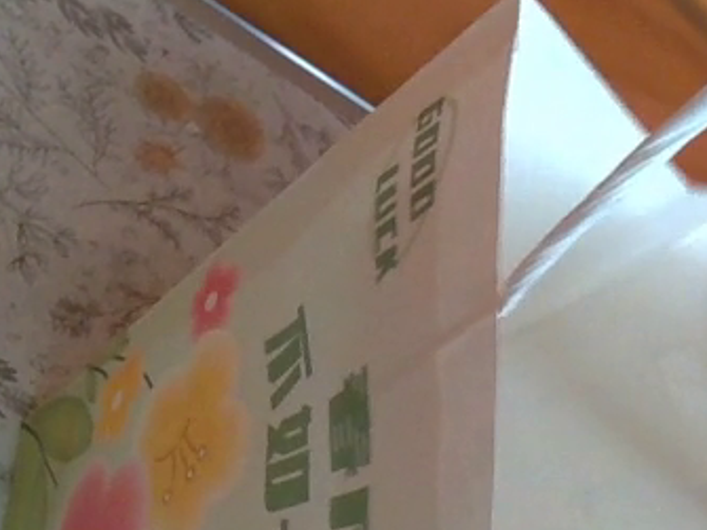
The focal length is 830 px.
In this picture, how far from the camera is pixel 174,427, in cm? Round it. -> 22
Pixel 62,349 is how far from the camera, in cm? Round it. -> 36
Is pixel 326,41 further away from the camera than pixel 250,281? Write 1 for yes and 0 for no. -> 1
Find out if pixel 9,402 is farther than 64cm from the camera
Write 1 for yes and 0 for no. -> 0
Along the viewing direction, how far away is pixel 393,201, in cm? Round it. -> 16
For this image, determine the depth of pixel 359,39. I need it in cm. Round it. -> 55
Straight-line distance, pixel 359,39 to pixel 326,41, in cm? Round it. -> 2
